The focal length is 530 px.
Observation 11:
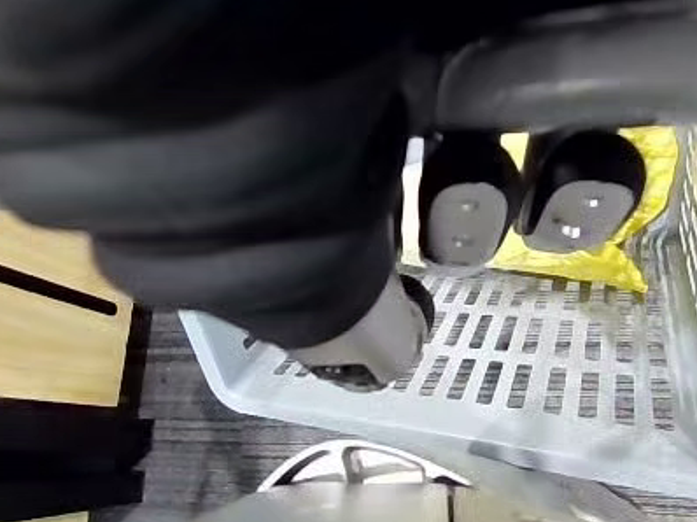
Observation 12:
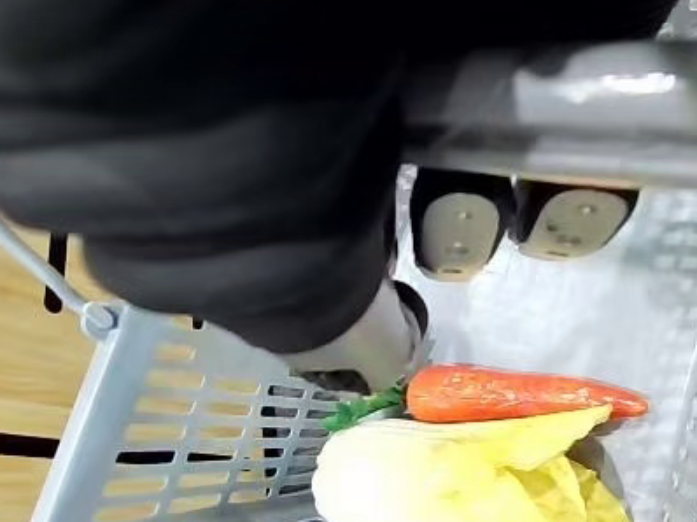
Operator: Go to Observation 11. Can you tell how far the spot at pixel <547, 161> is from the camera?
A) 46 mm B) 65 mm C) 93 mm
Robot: C
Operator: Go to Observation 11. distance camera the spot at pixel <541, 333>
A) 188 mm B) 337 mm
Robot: B
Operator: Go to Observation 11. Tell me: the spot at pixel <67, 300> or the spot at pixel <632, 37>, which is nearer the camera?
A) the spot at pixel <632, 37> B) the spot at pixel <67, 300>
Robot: A
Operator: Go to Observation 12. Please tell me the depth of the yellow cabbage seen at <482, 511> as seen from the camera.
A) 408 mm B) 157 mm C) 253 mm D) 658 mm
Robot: C
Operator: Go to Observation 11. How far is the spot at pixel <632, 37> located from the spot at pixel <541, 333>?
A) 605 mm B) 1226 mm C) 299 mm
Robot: C
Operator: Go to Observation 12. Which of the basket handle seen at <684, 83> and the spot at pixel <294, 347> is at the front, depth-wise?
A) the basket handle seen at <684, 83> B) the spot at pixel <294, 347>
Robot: A
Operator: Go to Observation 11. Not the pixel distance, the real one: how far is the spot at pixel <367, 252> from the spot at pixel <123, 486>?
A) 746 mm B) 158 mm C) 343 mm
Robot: A
